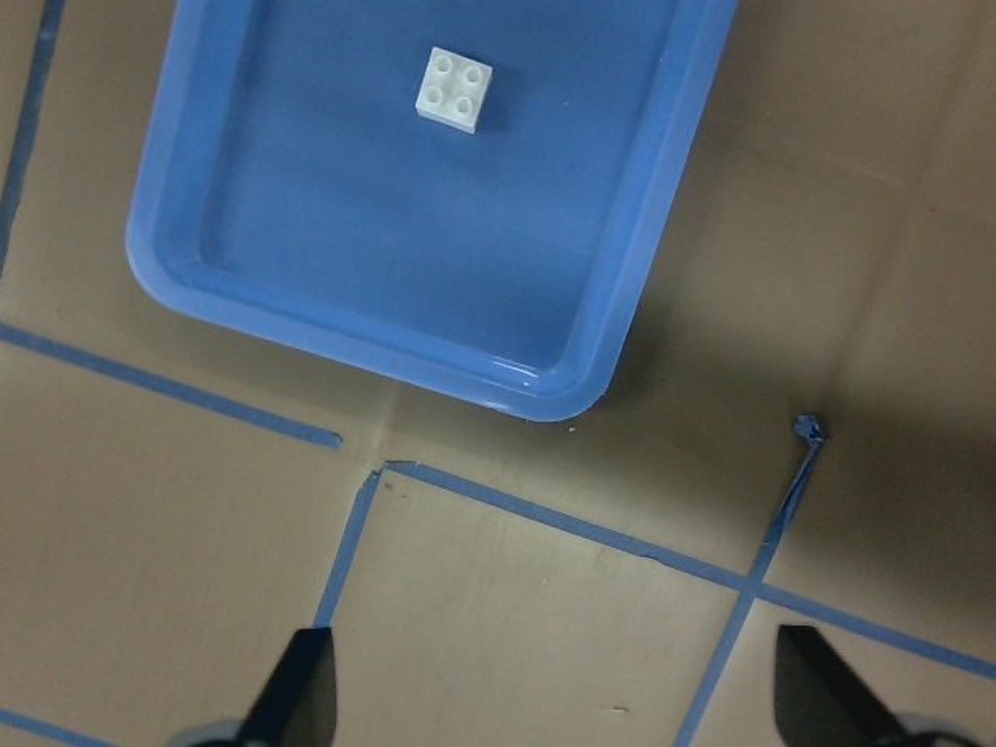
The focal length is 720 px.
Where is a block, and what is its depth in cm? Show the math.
Position in the image: (455, 81)
Opposite edges: (443, 121), (463, 57)
Size in pixels = sqrt((463 - 443)^2 + (121 - 57)^2) = 67 px
True size: about 3.4 cm
Distance from the camera = focal length * true size / size in pixels = 720 * 3.4 / 67 = 36.5 cm
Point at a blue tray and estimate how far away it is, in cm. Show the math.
Position in the image: (327, 221)
Opposite edges: (161, 72), (665, 219)
Size in pixels = sqrt((665 - 161)^2 + (219 - 72)^2) = 525 px
True size: about 26.6 cm
Distance from the camera = focal length * true size / size in pixels = 720 * 26.6 / 525 = 36.5 cm
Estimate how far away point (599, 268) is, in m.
0.408
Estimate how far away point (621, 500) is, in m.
0.432
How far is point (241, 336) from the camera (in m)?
0.415
